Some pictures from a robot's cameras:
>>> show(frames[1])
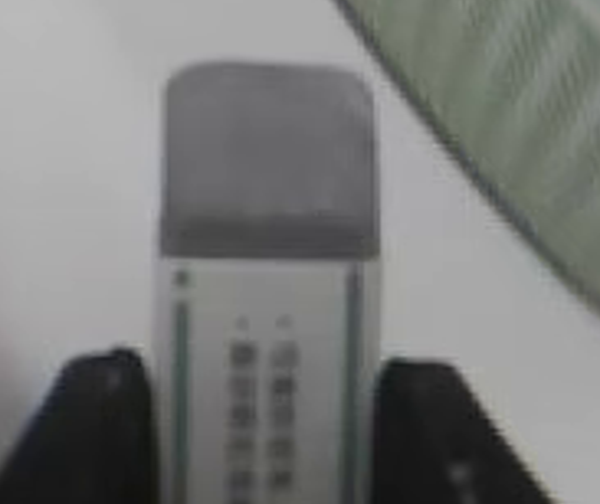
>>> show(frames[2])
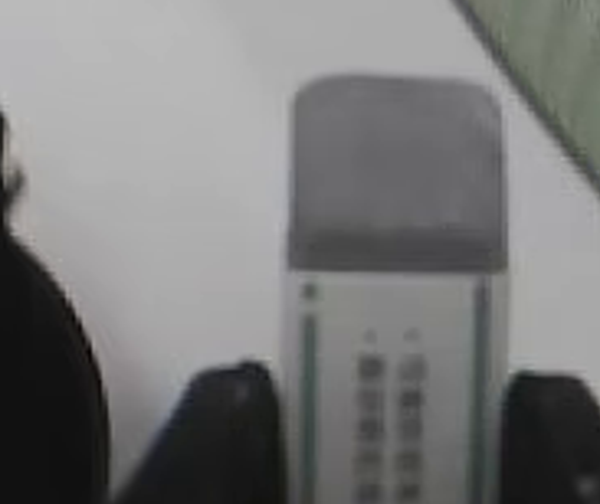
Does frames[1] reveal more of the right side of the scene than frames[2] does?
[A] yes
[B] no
[A] yes

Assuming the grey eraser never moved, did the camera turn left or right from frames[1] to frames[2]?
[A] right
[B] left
[B] left

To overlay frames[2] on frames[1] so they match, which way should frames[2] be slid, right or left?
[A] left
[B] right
[A] left

